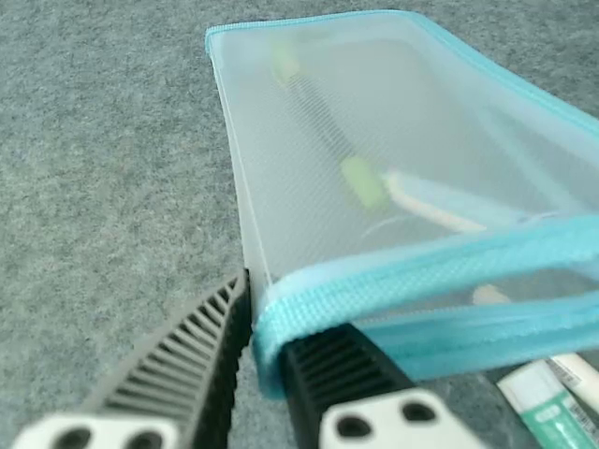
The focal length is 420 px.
straight-line distance point [182, 58] to the green-tipped pen near [360, 182]: 0.139 metres.
depth to the green-tipped pen near [360, 182]: 0.201 metres.
which farther point [207, 342] or point [512, 178]: Point [512, 178].
point [228, 346] depth from viewpoint: 0.098 metres.
